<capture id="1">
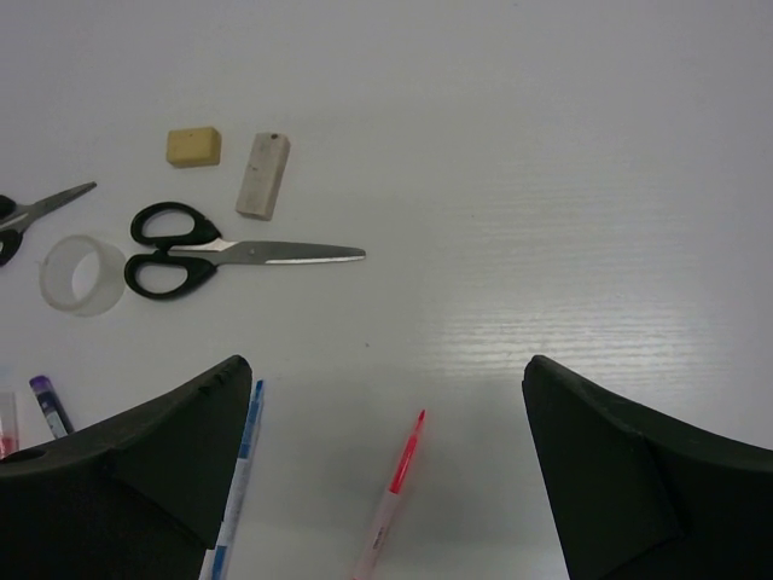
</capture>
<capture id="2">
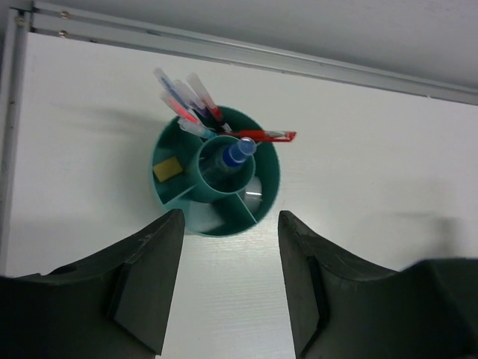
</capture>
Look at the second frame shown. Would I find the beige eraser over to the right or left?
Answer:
left
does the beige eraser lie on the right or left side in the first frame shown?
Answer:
left
